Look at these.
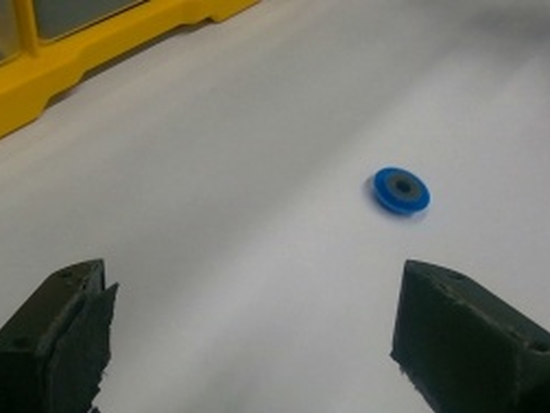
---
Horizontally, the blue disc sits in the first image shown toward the right.
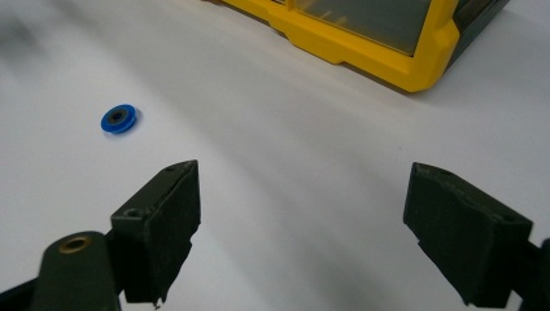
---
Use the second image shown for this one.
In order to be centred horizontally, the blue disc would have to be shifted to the right.
